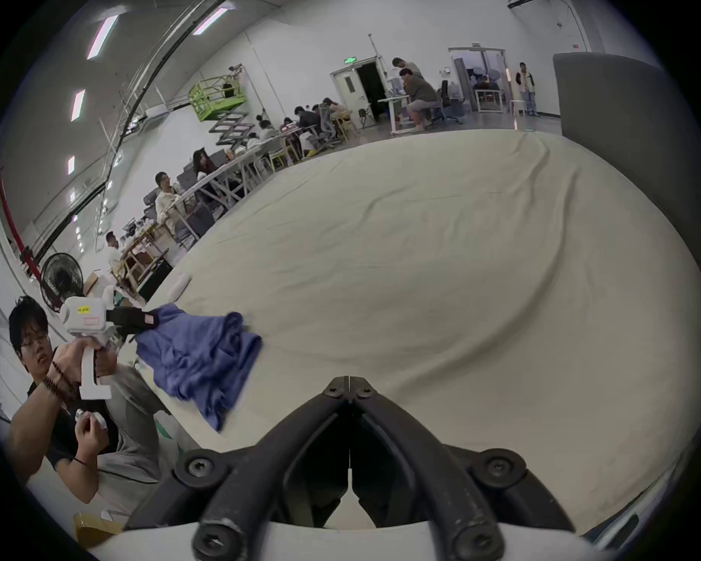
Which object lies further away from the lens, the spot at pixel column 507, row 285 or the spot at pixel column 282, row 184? the spot at pixel column 282, row 184
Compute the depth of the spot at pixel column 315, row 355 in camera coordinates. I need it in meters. approx. 0.27 meters
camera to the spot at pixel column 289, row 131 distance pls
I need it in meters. approx. 3.82 meters
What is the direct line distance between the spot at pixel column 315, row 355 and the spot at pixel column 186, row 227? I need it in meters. approx. 2.68 meters
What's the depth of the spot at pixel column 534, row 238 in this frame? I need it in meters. approx. 0.27 meters
